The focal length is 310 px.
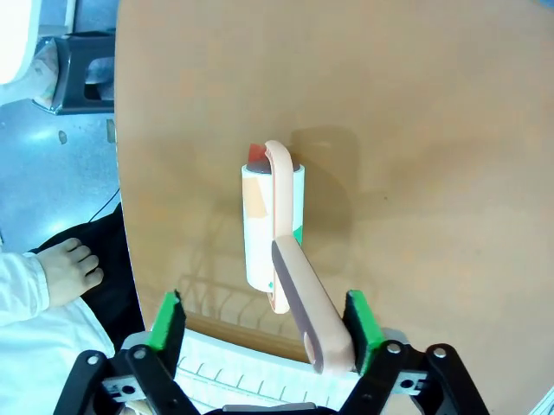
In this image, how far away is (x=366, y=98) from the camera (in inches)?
8.38

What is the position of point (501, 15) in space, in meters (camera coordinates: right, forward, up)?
(0.165, 0.152, 0.147)

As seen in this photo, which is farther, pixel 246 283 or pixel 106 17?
pixel 106 17

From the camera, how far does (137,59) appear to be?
252 mm

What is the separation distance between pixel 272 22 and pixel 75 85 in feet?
3.124

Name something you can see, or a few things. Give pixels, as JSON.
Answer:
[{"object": "handle", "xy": [303, 303]}]

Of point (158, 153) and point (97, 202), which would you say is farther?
point (97, 202)

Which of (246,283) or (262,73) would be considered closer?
(262,73)

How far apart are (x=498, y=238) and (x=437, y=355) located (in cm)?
18.7

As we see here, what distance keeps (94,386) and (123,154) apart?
0.903ft

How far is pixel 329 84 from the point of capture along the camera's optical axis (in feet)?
0.711

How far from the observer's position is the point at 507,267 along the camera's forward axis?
0.223m

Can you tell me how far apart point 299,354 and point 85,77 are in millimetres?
1062

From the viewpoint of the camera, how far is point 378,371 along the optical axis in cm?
8.3

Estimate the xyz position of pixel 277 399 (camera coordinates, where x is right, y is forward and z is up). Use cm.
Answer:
(-0.1, 29.6, -20.0)

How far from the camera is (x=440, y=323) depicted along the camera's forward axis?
26.5cm

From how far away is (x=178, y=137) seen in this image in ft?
0.891

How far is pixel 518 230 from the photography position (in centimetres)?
20.8
